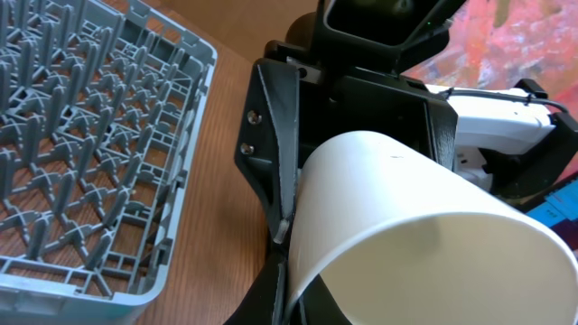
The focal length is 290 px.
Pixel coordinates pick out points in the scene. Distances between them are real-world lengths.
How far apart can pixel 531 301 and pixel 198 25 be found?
2.804 ft

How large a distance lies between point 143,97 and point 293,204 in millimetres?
471

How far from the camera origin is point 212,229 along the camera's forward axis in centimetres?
46.7

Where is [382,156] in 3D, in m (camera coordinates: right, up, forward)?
(0.032, 0.002, 0.102)

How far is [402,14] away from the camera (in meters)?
0.141

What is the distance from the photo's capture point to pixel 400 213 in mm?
66

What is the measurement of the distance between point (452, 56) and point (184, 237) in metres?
0.921

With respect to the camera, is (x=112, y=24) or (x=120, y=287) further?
(x=112, y=24)

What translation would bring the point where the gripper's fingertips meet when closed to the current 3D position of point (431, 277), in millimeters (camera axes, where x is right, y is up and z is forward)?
(56, -11, 17)

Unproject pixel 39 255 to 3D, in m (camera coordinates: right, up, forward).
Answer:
(-0.255, -0.093, 0.295)

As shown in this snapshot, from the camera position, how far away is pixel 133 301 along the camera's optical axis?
0.256 metres

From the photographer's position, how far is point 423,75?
3.071ft

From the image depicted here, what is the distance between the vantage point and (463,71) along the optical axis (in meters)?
0.934

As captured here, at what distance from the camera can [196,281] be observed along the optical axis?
405 millimetres

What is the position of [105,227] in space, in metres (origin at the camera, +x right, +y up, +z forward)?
(-0.225, -0.078, 0.355)

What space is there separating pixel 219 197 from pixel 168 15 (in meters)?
0.501

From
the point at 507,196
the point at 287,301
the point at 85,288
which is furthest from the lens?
the point at 507,196

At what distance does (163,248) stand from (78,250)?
10.3 centimetres

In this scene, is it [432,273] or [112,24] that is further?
[112,24]

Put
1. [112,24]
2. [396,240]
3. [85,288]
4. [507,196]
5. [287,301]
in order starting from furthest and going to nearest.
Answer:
[112,24], [507,196], [85,288], [396,240], [287,301]

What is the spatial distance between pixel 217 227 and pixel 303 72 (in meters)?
0.372

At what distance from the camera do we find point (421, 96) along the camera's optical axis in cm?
15.8

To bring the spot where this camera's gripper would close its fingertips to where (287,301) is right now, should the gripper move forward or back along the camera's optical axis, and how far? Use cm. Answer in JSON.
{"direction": "back", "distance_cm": 2.4}

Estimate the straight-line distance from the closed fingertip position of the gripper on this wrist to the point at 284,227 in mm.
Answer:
17

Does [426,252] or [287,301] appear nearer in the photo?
[287,301]

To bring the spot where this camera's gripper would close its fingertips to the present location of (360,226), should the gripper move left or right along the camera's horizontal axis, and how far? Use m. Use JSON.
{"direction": "right", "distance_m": 0.017}

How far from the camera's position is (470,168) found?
1.244 feet
